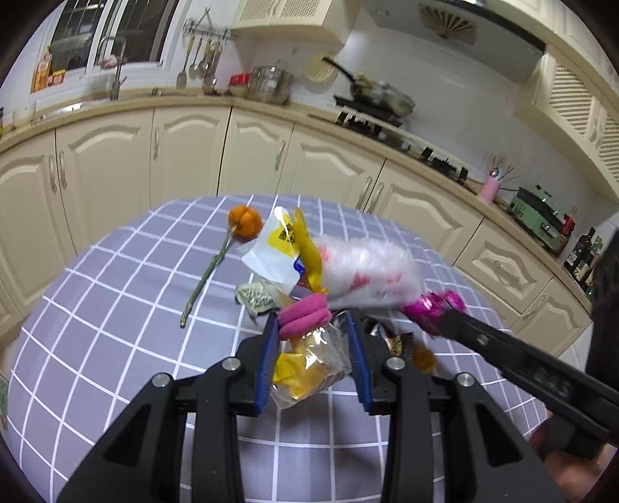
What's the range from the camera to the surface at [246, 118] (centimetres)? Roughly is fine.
Depth: 97 centimeters.
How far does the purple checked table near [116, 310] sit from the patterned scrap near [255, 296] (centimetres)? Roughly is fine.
11 centimeters or so.
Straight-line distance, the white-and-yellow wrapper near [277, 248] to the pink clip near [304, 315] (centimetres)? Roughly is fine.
They're about 3 centimeters apart.
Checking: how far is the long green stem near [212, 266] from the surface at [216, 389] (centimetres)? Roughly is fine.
Approximately 15 centimeters.
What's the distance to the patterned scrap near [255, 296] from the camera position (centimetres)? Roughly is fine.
Around 18 centimeters.
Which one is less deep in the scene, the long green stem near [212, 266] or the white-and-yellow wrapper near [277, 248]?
The white-and-yellow wrapper.
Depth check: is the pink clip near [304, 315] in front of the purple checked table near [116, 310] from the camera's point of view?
Yes.
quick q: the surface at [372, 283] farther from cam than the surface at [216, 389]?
Yes.
